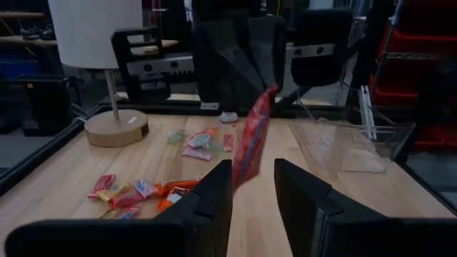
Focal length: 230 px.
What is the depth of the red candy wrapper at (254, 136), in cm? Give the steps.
Actual size ≈ 1.1 cm
Edges: (243, 133), (265, 139)
Size in pixels = √((265 - 243)² + (139 - 133)²) = 23 px
Distance from the camera = focal length · actual size / size in pixels = 230 · 1.1 / 23 = 11.0 cm
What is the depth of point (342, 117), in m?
0.679
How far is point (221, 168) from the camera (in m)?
0.094
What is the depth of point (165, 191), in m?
0.371
